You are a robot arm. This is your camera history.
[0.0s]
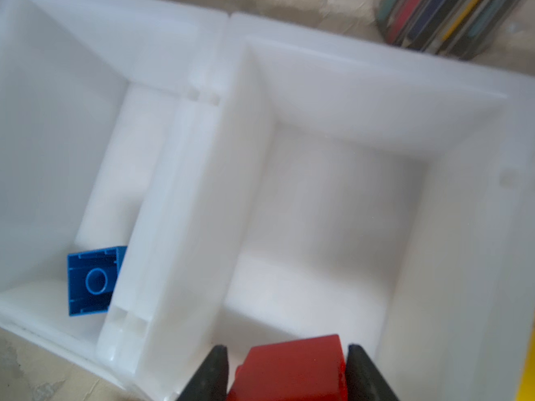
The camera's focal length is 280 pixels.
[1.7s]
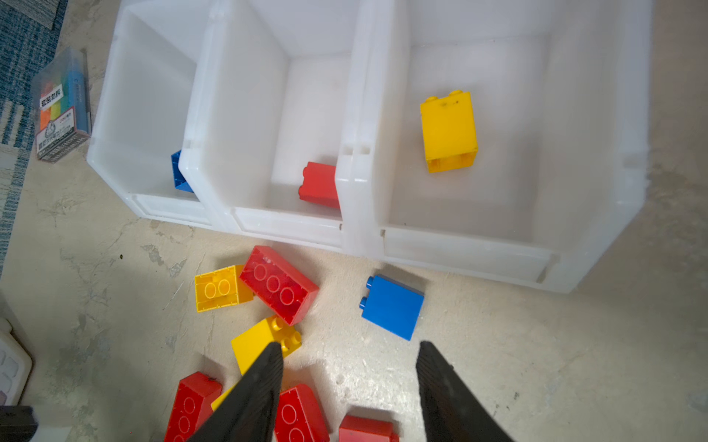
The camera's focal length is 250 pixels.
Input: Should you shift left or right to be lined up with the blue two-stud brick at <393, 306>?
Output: right
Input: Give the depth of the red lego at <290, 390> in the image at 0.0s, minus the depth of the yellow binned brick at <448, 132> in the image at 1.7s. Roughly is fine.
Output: -80 millimeters
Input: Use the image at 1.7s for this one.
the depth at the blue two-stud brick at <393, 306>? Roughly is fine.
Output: around 184 millimeters
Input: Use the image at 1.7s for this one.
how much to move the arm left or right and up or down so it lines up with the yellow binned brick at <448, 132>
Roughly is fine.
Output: right 66 millimeters, up 61 millimeters
